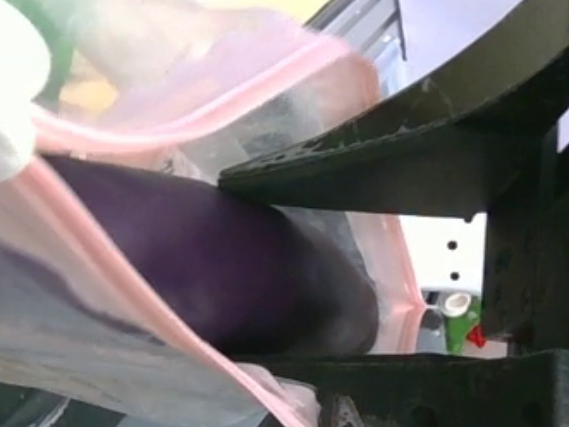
Work out whether the surface at 306,160 or the surface at 454,262 is the more distant one.
surface at 454,262
Which is the far one, the surface at 416,185 or the surface at 556,426?
surface at 416,185
Is it the surface at 494,326 or the surface at 427,286 that's closer to the camera?
surface at 494,326
